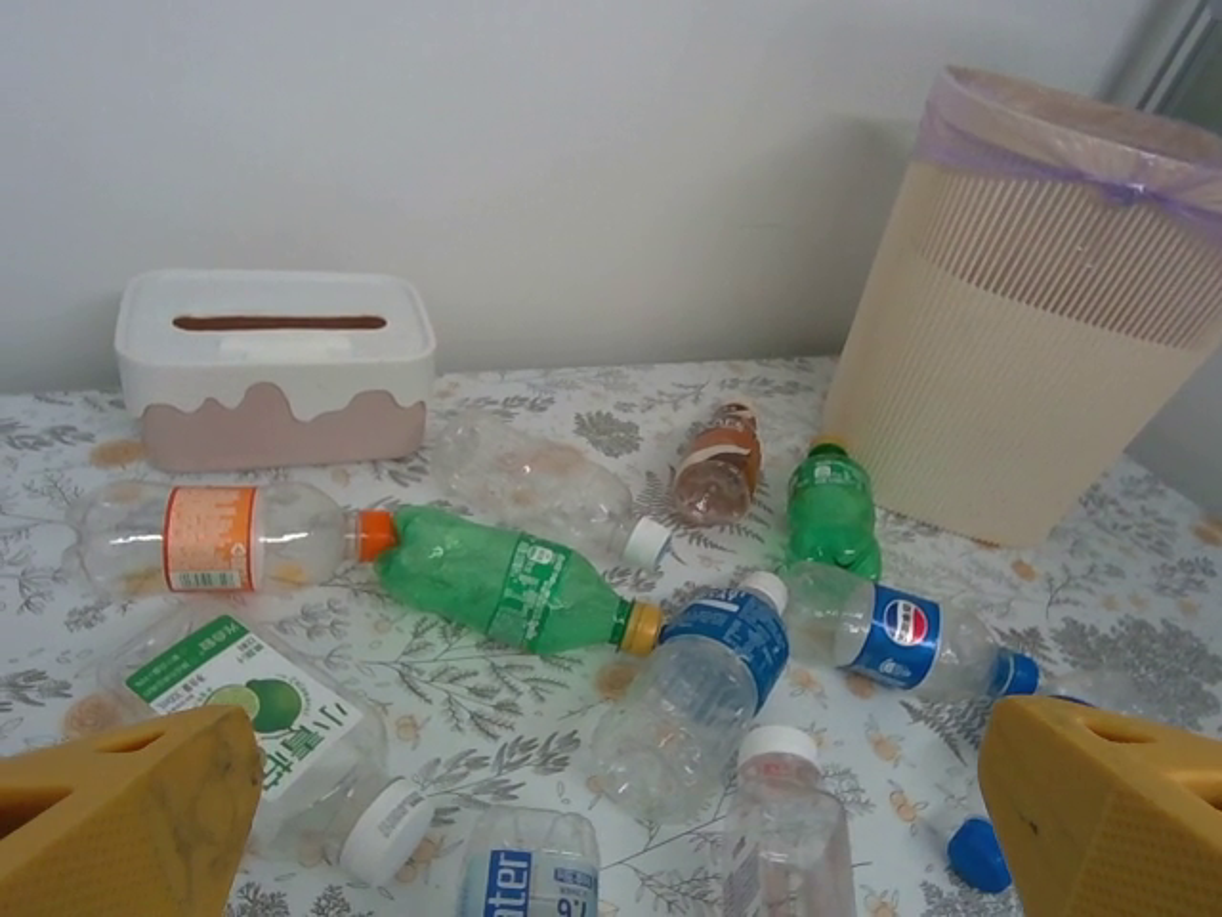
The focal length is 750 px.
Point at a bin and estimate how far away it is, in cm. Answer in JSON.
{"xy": [1012, 363], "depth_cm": 51.2}
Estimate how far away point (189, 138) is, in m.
0.512
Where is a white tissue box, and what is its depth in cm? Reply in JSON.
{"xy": [273, 363], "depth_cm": 45.9}
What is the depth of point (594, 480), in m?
0.568
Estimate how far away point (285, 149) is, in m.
0.539
